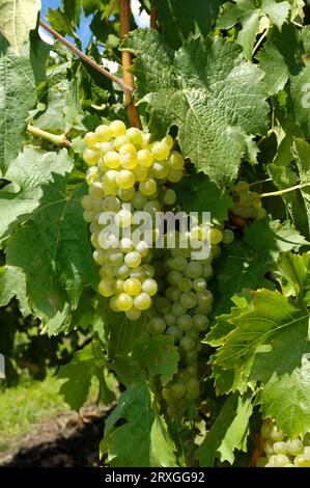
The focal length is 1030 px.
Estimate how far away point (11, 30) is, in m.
0.789
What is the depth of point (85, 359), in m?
1.107
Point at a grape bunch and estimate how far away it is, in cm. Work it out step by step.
Position in the image: (123, 197)
Opposite edges: (125, 314), (128, 129)
Apparent size = sqrt((128 - 125)^2 + (314 - 129)^2) = 185 px
Physical size ≈ 15.6 cm
Depth = focal length * physical size / apparent size = 1030 * 15.6 / 185 = 86.9 cm
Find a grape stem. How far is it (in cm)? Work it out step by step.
Position in the image: (87, 59)
Opposite edges: (39, 22), (130, 91)
Apparent size = sqrt((130 - 39)^2 + (91 - 22)^2) = 114 px
Physical size ≈ 9.7 cm
Depth = focal length * physical size / apparent size = 1030 * 9.7 / 114 = 87.6 cm
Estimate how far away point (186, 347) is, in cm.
90.9
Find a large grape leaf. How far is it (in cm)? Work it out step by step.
Position in the image: (52, 242)
Opposite edges: (48, 153), (56, 331)
Apparent size = sqrt((56 - 48)^2 + (331 - 153)^2) = 178 px
Physical size ≈ 15.9 cm
Depth = focal length * physical size / apparent size = 1030 * 15.9 / 178 = 92.0 cm
